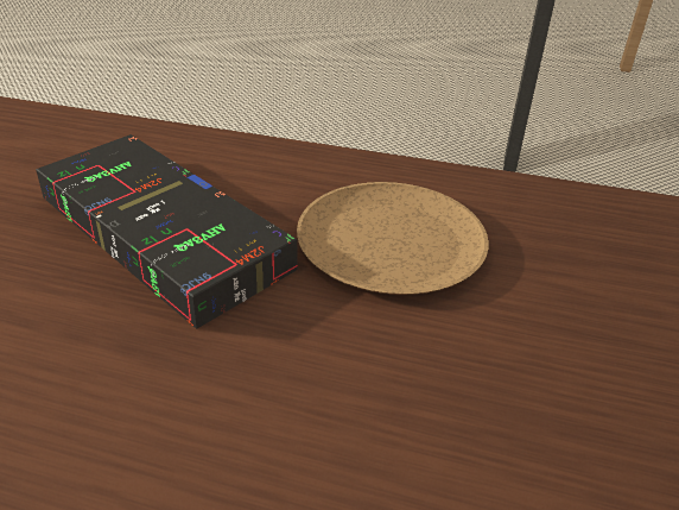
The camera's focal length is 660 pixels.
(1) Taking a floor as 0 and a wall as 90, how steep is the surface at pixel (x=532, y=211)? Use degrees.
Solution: 0
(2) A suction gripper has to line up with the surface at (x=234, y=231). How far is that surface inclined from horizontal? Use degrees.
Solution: 0
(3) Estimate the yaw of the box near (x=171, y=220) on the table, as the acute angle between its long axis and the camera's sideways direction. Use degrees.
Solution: 44
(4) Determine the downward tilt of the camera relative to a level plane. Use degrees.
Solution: 37
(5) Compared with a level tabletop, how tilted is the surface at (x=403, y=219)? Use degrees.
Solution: 0
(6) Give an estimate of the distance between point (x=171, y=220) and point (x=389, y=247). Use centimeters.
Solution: 16
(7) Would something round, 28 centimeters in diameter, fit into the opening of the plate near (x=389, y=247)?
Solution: No
